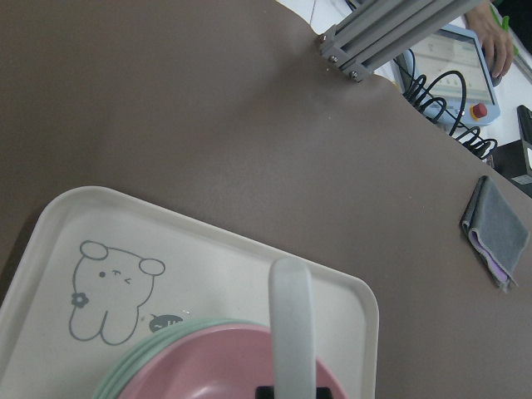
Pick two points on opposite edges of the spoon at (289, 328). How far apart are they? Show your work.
True size ≈ 1.5 cm
Edges: (271, 329), (314, 327)
Apparent size = √((314 − 271)² + (329 − 327)²) = 43 px
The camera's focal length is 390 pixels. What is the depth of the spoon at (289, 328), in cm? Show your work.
Distance = focal length × true size ÷ apparent size = 390 × 1.5 ÷ 43 = 13.6 cm
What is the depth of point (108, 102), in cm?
29.6
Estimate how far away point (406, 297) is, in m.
0.43
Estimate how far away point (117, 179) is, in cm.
28.6
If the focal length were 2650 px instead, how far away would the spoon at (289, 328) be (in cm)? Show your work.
Distance = focal length × true size ÷ apparent size = 2650 × 1.5 ÷ 43 = 92.4 cm
